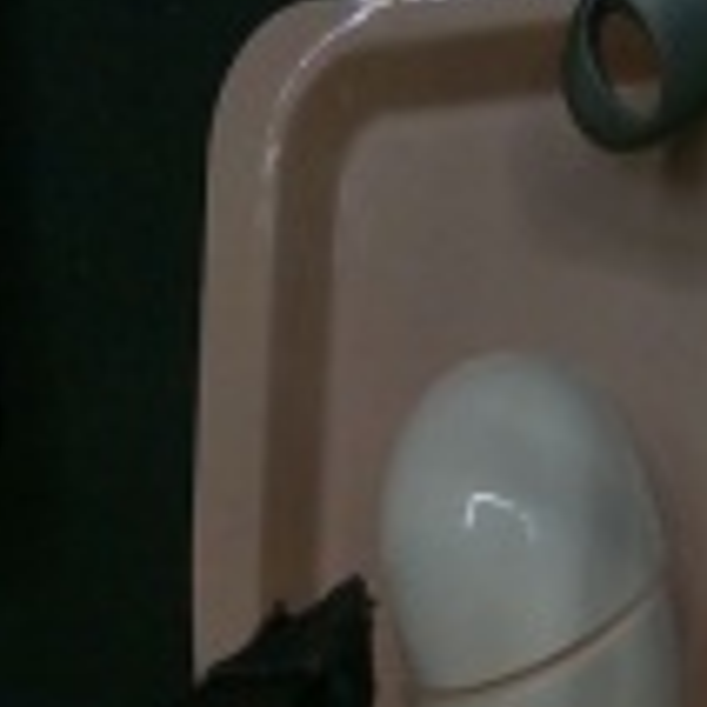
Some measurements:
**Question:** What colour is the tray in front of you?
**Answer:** The tray is a dull pinkish beige.

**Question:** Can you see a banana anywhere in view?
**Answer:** No, there is no banana in view.

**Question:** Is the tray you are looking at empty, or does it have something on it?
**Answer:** It has something on it, including a glossy, rounded pale object.

**Question:** How far apart are pixel (563, 223) and the spot located at (543, 616) in real space, point to point? No need to be exact.
**Answer:** Looks like 51 millimeters.

